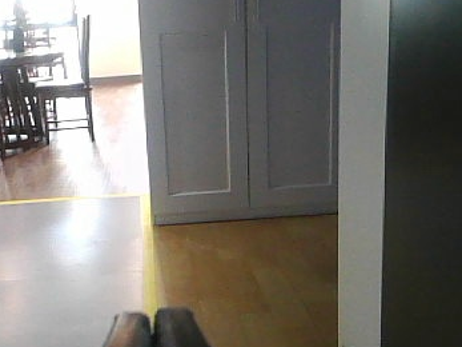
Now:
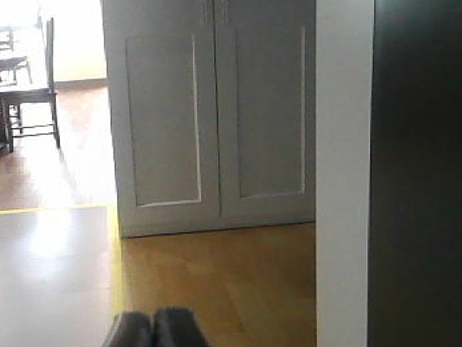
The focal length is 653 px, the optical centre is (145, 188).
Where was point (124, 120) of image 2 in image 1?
[157, 113]
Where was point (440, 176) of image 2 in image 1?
[442, 156]
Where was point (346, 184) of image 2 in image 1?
[366, 170]
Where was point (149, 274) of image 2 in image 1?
[180, 259]
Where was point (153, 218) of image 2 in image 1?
[184, 207]
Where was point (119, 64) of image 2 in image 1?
[153, 59]
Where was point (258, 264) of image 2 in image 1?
[285, 252]
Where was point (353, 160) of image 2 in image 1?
[372, 147]
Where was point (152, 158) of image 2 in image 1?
[184, 149]
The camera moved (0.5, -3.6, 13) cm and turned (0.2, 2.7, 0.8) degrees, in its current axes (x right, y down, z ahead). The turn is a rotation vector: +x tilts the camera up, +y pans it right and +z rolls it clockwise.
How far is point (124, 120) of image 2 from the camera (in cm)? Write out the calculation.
Match in image 1: (157, 113)
Lens distortion: small
Corrected for the turn = (157, 113) rotated by (-0.2, -2.7, -0.8) degrees = (125, 115)
Shift in y = 115 - 120 = -5 px, too small to triangulate
Depth by eye ≈ 277.6 cm
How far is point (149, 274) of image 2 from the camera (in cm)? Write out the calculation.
Match in image 1: (180, 259)
Lens distortion: small
Corrected for the turn = (180, 259) rotated by (-0.2, -2.7, -0.8) degrees = (150, 261)
Shift in y = 261 - 274 = -13 px
Pixels from centre = 261 - 188 = 73 px
Depth = (focal length * move down - pixels from centre * move ahead) / shift = (653 * (-3.6) - 73 * 13) / (-13) = (-2350.8 - 949) / (-13) = -3299.8 / (-13) = 253.8 cm
